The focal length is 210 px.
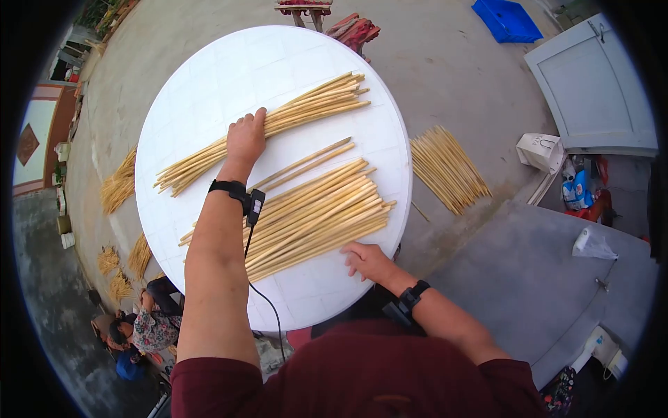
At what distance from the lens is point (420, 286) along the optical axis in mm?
377

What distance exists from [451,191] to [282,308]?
3.653ft

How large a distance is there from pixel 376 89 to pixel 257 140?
0.286 metres

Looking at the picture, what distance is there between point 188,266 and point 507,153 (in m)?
1.708

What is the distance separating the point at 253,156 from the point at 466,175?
1.199m

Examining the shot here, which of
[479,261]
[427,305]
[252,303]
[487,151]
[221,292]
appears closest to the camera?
[221,292]

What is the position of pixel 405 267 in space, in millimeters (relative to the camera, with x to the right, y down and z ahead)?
(440, 388, 1339)

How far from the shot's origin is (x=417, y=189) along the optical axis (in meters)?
1.233

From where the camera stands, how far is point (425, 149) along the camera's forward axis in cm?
113.7

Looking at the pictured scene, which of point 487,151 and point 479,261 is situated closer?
point 479,261

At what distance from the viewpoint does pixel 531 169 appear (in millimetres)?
1091

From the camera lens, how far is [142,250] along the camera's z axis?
1.322 m

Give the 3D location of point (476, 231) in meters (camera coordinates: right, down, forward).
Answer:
(0.923, 0.151, 1.216)

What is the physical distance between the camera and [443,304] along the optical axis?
340 millimetres

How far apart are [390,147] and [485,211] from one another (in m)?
1.176

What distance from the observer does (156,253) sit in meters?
0.550

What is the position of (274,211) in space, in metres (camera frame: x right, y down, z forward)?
(-0.147, 0.006, 0.474)

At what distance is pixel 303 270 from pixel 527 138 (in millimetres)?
1584

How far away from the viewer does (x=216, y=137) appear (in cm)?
46.6

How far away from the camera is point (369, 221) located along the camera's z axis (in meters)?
0.449

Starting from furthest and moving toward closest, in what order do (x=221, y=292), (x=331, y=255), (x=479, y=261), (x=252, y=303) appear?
(x=479, y=261) → (x=252, y=303) → (x=331, y=255) → (x=221, y=292)

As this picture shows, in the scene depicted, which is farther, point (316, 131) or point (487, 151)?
point (487, 151)

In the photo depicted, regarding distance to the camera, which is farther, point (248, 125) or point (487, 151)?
point (487, 151)
